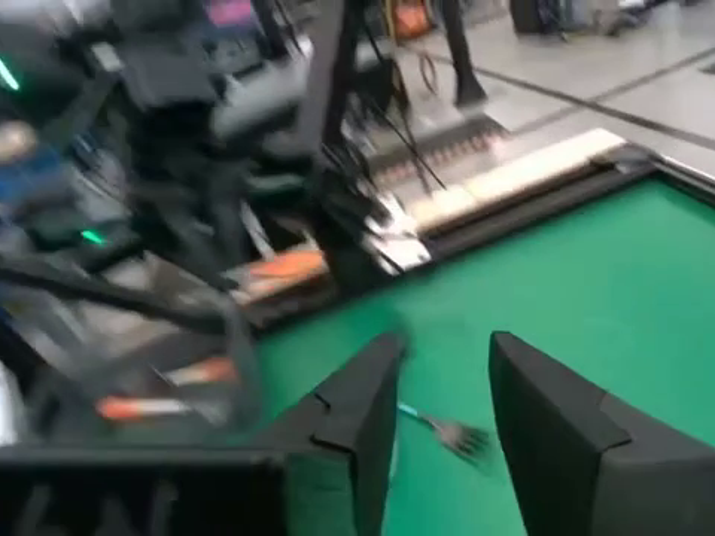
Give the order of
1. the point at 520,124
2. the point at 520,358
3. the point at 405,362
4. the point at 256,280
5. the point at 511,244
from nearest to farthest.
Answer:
the point at 520,358, the point at 405,362, the point at 511,244, the point at 256,280, the point at 520,124

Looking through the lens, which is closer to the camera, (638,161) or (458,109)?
(638,161)

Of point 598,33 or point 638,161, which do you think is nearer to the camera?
point 638,161

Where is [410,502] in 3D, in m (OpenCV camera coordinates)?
(0.037, 0.161, 0.329)

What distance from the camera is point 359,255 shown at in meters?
0.531

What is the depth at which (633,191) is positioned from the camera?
536 millimetres

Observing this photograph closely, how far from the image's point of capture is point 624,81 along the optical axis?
308.3 cm

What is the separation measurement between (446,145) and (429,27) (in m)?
1.964

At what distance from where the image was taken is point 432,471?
13.46 inches

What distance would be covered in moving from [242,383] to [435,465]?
0.218 metres

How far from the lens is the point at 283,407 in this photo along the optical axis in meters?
0.448

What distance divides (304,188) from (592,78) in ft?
11.994

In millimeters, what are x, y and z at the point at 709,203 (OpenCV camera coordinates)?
(359, -66, 462)

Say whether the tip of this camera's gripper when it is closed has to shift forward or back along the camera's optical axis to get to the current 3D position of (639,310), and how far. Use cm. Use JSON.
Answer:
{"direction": "forward", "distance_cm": 28.3}

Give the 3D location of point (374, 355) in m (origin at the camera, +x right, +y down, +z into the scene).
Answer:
(0.003, 0.016, 0.091)

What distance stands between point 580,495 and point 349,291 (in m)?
0.490

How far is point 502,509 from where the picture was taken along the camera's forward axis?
30.1 centimetres

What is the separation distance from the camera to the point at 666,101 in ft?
8.774

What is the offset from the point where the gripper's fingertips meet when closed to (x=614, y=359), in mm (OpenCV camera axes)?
(181, 53, 254)

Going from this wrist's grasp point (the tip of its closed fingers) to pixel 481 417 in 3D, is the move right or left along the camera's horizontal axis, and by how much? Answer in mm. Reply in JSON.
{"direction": "right", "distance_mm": 75}

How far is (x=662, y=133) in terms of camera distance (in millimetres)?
2419

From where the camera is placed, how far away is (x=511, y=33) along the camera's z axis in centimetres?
492.0

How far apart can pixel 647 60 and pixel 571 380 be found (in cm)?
408.0

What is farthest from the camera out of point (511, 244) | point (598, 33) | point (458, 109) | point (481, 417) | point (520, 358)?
point (598, 33)

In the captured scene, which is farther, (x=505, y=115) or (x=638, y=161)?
(x=505, y=115)

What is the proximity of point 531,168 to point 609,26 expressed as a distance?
449.7 cm

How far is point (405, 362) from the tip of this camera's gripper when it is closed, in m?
0.339
